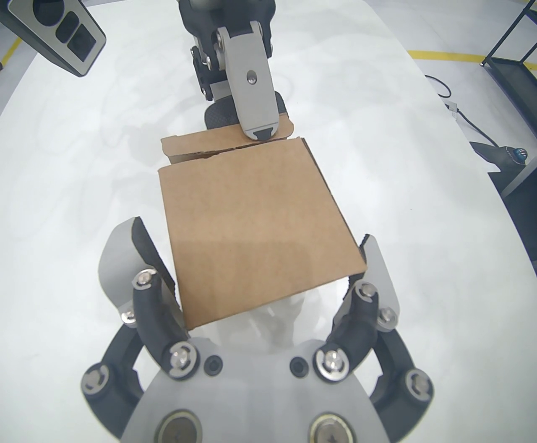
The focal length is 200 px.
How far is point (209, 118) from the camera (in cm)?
14.3
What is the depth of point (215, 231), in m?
0.096
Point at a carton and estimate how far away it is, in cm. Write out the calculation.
Position in the image: (252, 219)
Edge pixels: (169, 236), (326, 184)
Size in the image = sqrt((326 - 169)^2 + (236 - 184)^2) = 165 px
Real size ≈ 8.4 cm
Depth = focal length * real size / size in the image = 200 * 8.4 / 165 = 10.2 cm
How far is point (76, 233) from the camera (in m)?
0.172
